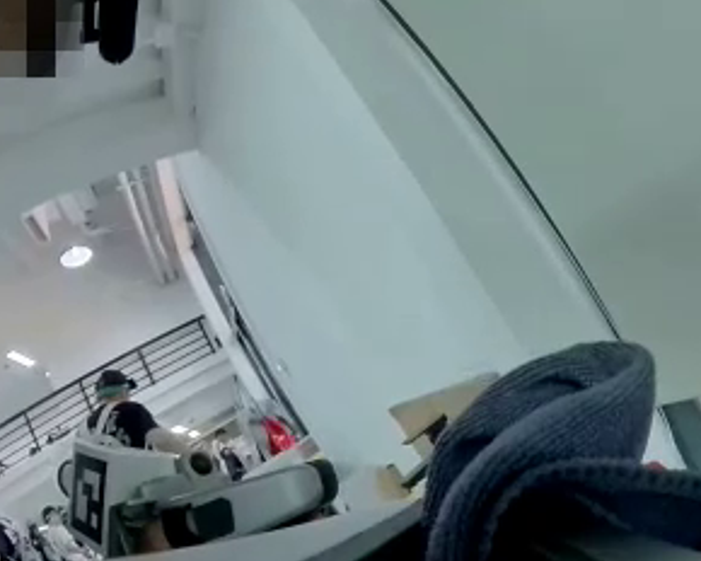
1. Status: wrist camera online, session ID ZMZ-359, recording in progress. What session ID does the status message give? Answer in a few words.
ZMZ-359
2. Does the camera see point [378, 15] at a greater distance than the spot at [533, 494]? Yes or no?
yes
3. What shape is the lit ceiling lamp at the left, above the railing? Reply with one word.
Round
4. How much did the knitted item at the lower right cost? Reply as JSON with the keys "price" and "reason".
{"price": null, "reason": "The photo can't show what it cost."}
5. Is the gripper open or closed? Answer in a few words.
Can't tell from this view
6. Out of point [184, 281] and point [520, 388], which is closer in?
point [520, 388]
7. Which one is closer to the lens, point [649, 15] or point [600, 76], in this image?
point [649, 15]
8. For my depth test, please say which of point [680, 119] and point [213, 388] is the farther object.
point [213, 388]
